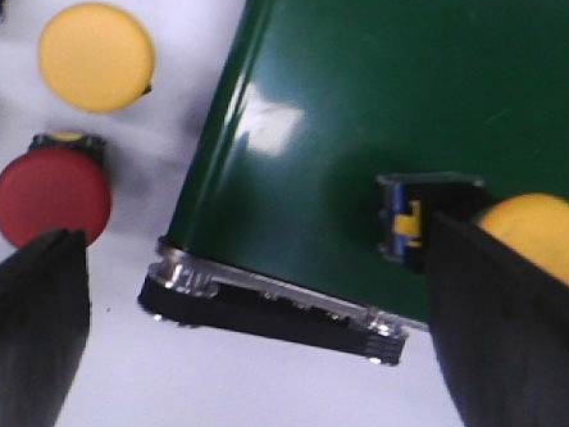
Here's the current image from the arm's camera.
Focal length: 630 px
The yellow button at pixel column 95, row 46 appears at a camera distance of 21 cm.
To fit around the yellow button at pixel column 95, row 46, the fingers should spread 4 cm.
